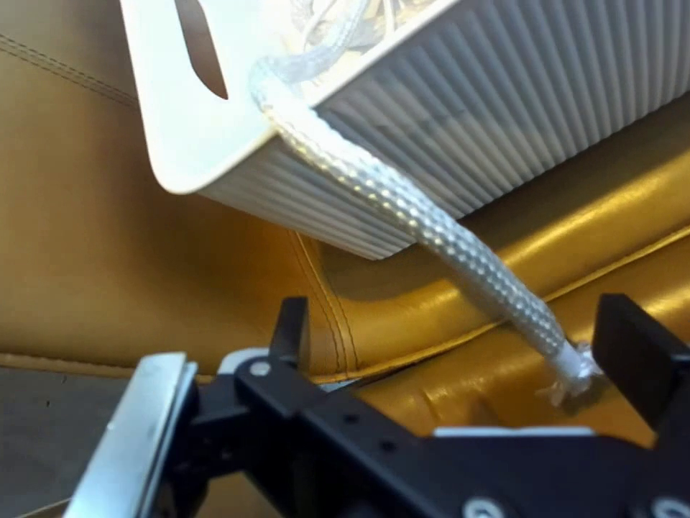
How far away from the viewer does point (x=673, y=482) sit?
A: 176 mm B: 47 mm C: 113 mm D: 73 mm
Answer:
D
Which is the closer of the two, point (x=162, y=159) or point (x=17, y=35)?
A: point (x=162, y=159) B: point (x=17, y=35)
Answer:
A
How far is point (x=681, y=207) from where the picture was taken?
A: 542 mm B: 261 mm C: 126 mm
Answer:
B
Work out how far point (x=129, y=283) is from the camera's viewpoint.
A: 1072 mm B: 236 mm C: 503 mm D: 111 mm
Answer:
B
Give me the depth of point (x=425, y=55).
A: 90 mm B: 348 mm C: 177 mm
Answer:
C
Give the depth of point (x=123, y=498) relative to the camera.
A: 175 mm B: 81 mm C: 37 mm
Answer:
B
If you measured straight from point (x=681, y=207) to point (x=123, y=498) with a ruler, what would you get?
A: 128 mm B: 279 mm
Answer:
B
